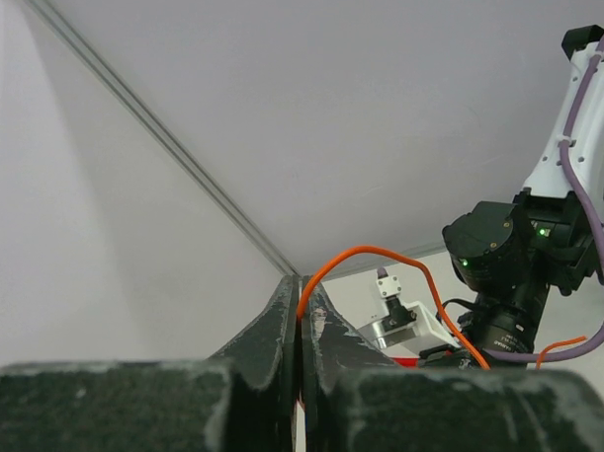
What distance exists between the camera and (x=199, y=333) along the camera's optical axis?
91.8cm

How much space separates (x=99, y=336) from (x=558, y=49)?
91.3cm

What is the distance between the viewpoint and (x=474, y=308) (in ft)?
1.24

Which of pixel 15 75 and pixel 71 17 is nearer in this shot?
pixel 15 75

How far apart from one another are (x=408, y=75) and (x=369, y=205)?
32.4 cm

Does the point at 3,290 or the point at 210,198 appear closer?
the point at 3,290

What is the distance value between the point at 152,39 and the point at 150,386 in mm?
935

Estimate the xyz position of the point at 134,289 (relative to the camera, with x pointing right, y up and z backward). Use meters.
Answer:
(-0.323, -0.123, -0.826)

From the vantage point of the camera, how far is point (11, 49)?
0.77 m

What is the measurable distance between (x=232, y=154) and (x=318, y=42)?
33.6 cm

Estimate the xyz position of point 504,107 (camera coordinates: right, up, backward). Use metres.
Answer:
(0.371, 0.218, -0.775)

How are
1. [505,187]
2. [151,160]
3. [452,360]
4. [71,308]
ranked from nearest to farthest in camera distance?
[452,360] → [71,308] → [505,187] → [151,160]

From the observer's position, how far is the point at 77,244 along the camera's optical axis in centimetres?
76.2

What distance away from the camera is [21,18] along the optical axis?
0.80m

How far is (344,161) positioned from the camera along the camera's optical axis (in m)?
0.94

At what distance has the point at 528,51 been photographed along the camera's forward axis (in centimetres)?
70.2

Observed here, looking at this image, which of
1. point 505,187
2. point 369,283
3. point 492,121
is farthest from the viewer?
point 369,283

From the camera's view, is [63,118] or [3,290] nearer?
[3,290]

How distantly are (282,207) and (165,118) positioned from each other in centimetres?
34.1

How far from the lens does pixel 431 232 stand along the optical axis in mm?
1019

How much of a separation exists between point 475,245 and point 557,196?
0.12 metres

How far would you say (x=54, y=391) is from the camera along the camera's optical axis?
0.03 m

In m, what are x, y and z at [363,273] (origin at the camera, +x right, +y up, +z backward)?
(0.151, -0.118, -1.047)
